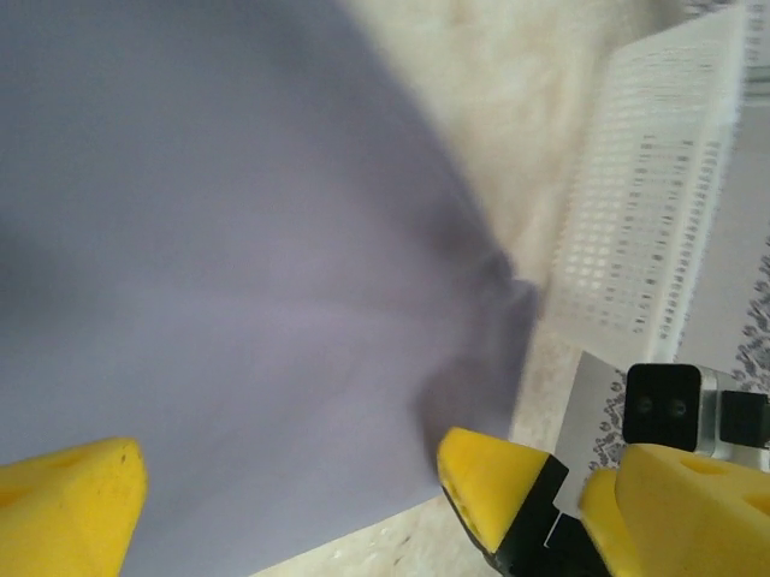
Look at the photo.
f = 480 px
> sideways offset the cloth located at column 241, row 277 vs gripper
Left: 53 millimeters
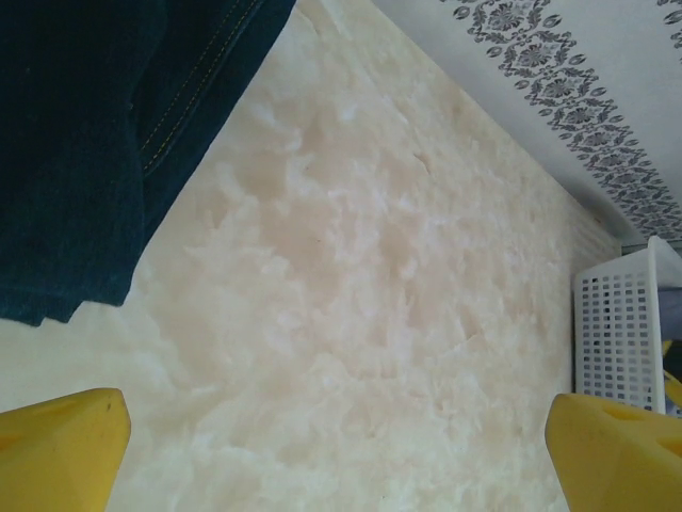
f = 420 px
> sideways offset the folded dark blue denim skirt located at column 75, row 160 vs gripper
Left: 81 millimeters
